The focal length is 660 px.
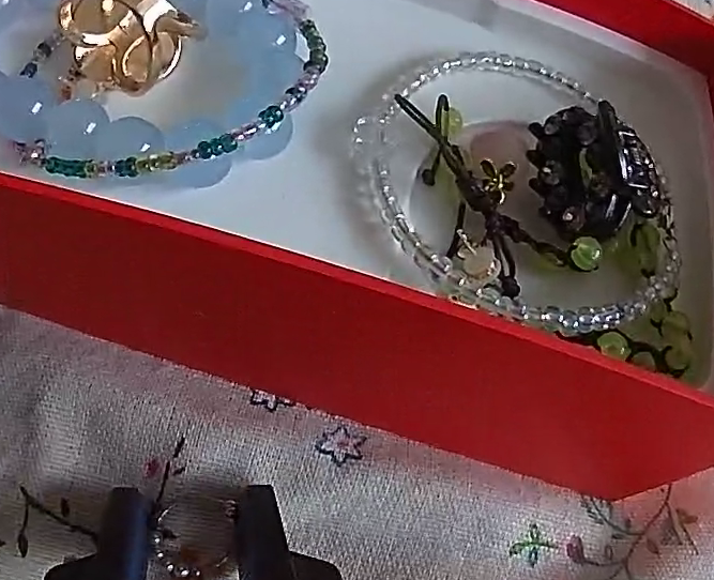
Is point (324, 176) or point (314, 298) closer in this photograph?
point (314, 298)

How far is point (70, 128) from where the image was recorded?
4.10 inches

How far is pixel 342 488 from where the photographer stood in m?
0.122

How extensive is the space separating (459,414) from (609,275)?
0.120 feet

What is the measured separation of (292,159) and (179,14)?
37mm

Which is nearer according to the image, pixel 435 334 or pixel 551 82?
pixel 435 334

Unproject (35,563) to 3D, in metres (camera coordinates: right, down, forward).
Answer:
(-0.060, 0.053, 0.108)

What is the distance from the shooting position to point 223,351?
0.114 m

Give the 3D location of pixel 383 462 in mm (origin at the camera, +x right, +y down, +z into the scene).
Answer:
(6, 33, 126)

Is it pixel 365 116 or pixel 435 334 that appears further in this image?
pixel 365 116

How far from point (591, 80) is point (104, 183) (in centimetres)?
10.2

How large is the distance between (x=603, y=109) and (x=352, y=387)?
65 millimetres

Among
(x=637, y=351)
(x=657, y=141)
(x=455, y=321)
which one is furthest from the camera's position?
(x=657, y=141)

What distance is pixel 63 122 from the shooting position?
10.5 centimetres

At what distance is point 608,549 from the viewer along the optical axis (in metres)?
0.127

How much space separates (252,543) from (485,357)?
47 mm

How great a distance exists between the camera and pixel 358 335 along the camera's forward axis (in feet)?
0.308

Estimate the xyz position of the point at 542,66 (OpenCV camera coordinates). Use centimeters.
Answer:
(4.2, -4.8, 13.3)

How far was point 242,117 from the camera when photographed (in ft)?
0.366

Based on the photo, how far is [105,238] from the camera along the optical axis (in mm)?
89

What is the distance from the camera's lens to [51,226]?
8.9cm

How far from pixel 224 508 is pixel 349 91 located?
8.3 cm

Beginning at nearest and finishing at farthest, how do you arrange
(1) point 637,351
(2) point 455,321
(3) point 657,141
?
(2) point 455,321 → (1) point 637,351 → (3) point 657,141
